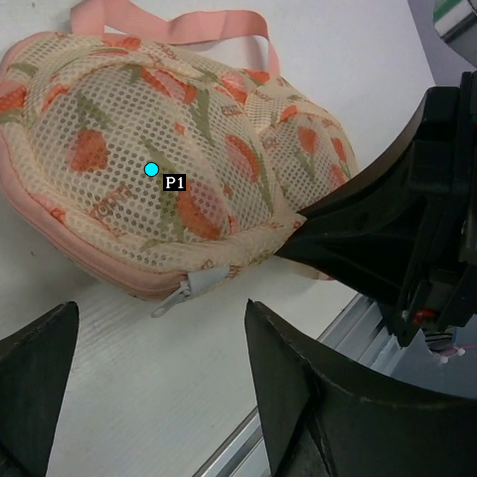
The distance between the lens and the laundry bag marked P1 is 0.164 metres.
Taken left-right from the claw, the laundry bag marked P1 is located 0.007 metres to the left.
